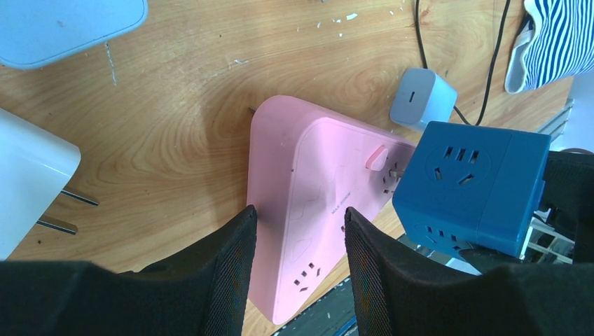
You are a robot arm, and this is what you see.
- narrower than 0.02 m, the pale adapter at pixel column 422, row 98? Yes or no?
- no
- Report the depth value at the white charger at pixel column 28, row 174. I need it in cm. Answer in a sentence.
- The white charger at pixel column 28, row 174 is at a depth of 8.9 cm.
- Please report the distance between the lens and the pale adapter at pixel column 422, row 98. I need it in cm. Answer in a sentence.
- The estimated depth of the pale adapter at pixel column 422, row 98 from the camera is 21.5 cm.
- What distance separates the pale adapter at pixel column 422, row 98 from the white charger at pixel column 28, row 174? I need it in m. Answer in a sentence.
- Measured point to point, the pale adapter at pixel column 422, row 98 and the white charger at pixel column 28, row 174 are 0.216 m apart.
